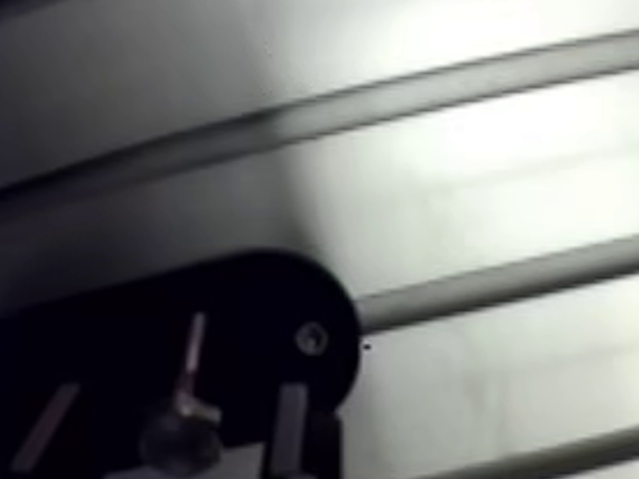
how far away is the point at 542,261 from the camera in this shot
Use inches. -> 8.6 in
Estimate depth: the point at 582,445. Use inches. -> 8.9 in
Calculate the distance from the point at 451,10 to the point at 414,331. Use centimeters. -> 7.9 cm
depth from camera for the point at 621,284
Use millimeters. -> 213 mm
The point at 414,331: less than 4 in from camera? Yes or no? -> No
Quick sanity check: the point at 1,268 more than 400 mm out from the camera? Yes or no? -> No
